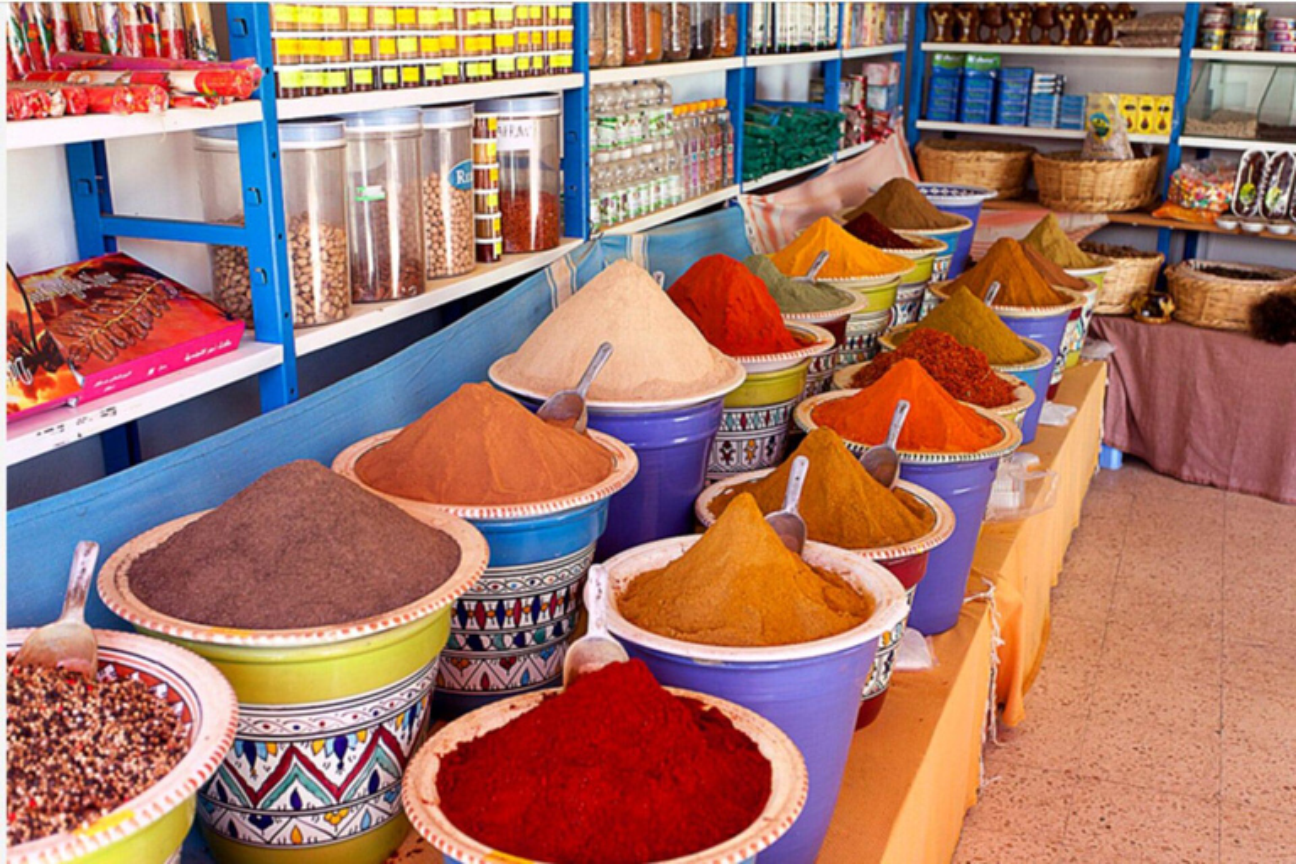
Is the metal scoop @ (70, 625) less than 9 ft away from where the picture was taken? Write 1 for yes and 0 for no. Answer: 1
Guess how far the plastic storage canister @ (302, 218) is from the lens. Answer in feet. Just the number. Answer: 8.5
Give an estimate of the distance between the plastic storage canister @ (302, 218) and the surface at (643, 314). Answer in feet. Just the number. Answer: 1.6
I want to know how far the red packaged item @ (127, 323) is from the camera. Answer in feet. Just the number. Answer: 7.7
